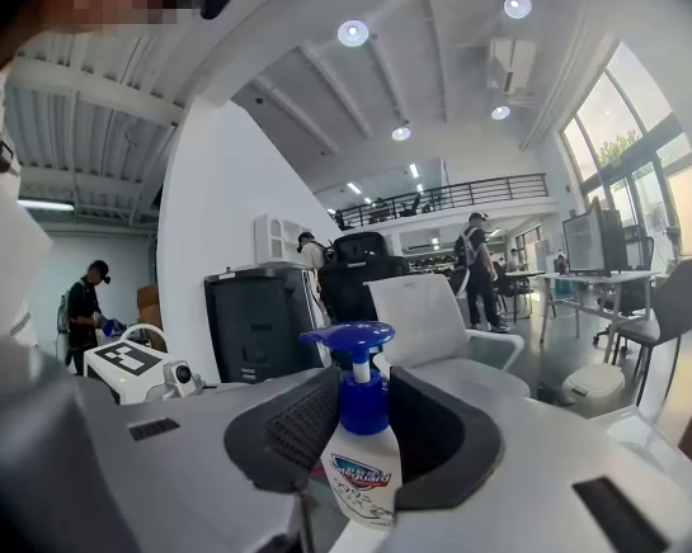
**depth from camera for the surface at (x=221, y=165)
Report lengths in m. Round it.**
around 1.91 m

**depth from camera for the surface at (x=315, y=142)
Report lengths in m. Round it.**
around 5.41 m

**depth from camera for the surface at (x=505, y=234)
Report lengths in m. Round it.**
around 5.24 m

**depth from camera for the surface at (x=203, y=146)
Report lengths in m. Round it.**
around 1.02 m

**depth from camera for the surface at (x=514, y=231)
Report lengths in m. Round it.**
around 5.06 m

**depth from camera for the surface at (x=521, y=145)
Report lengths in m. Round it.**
around 3.73 m

